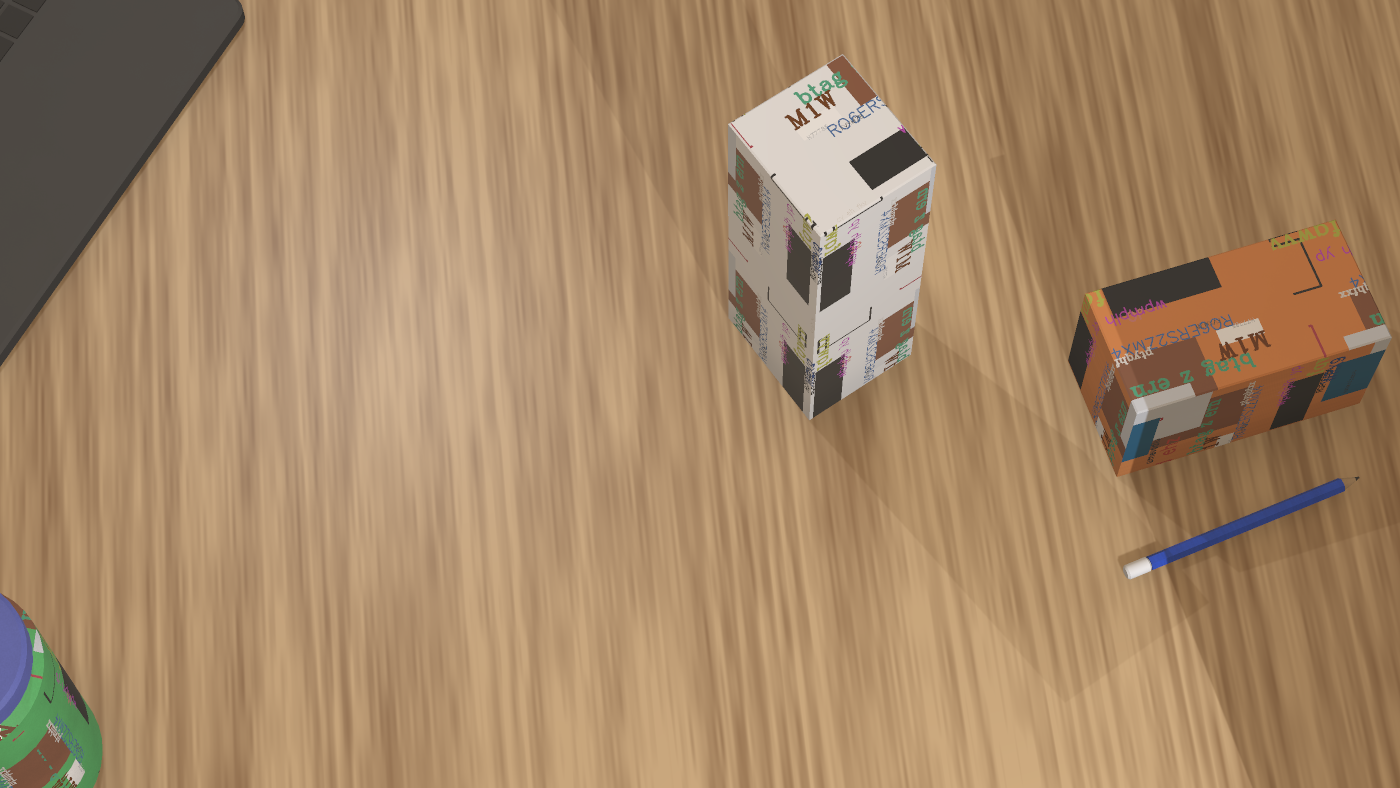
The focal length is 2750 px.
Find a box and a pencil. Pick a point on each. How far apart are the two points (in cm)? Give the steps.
Box: pixel (1227, 347), depth ≈ 132.7 cm
Pencil: pixel (1237, 527), depth ≈ 136.3 cm
Gap across the image ≈ 8.9 cm
Depth gap = 136.3 - 132.7 = 3.6 cm
Distance = √(gap across the image² + depth gap²) = √(8.9² + 3.6²) = 9.6 cm
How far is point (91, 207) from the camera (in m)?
1.441
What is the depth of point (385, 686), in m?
1.340
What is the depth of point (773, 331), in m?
1.365
